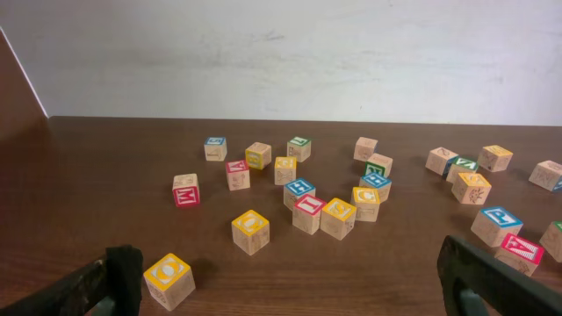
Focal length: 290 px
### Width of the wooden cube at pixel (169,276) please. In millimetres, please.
~41 millimeters

